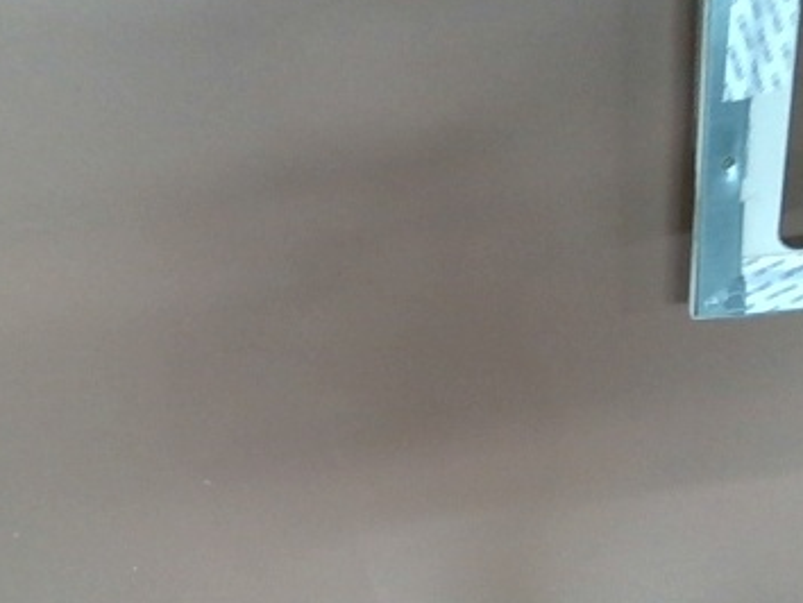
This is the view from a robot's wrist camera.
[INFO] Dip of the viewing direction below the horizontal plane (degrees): 63 degrees
